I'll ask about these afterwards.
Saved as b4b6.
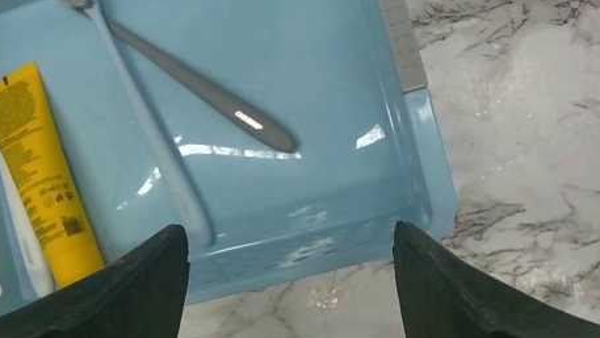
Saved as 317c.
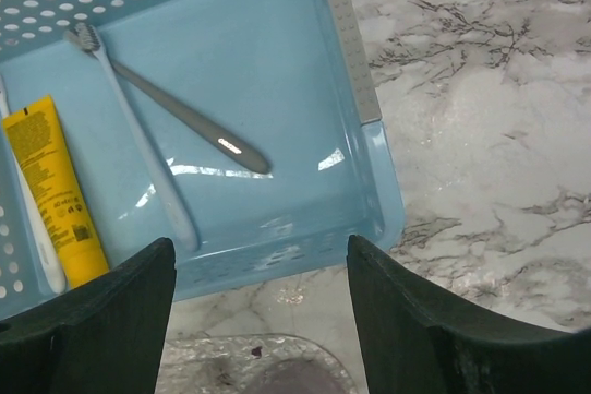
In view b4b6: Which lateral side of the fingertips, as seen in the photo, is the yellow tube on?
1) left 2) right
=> 1)
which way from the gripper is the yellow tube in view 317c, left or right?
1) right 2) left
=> 2)
